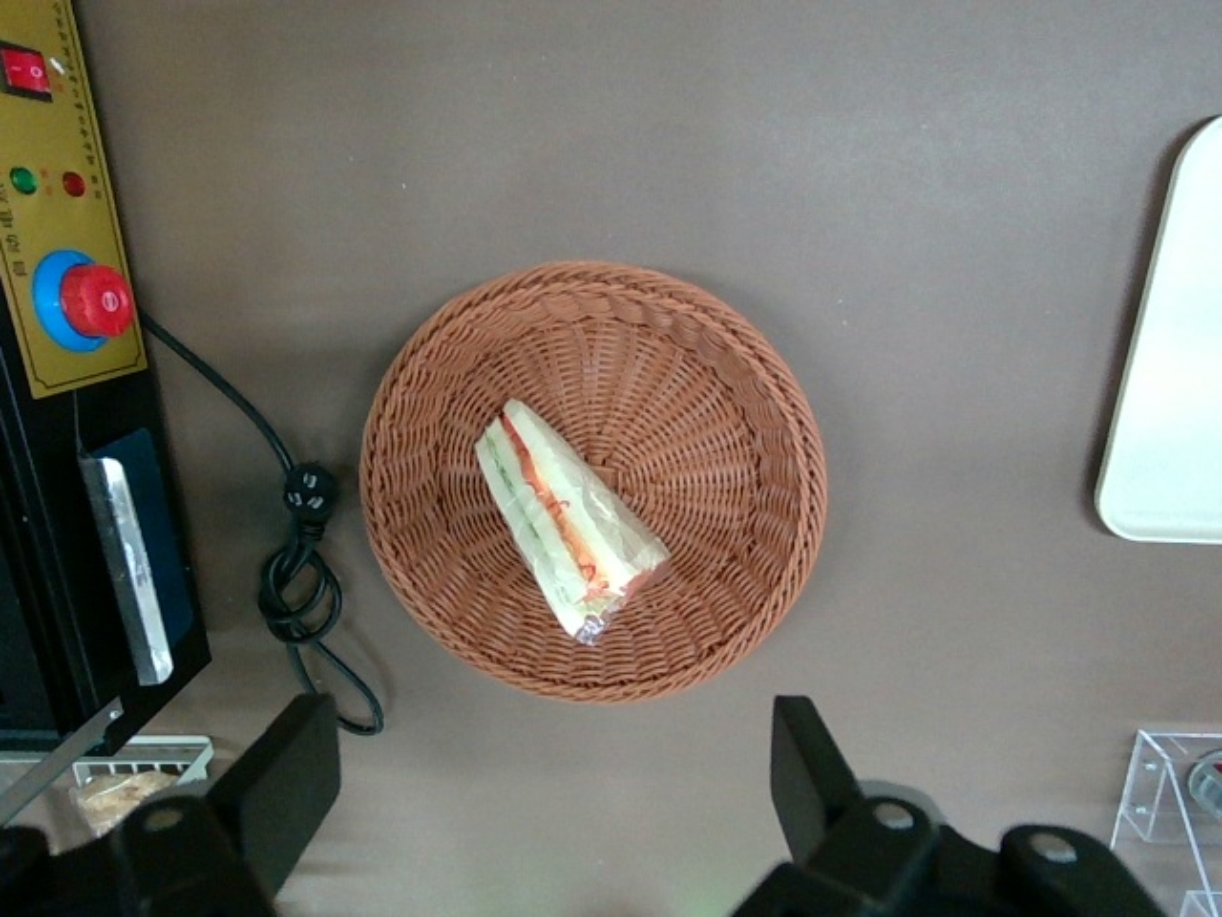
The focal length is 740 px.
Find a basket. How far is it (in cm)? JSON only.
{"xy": [726, 440], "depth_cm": 48.9}
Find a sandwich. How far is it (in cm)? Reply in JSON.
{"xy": [568, 520], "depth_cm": 42.7}
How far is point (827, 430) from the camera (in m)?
0.494
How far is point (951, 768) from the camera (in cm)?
57.4
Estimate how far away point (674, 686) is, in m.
0.498
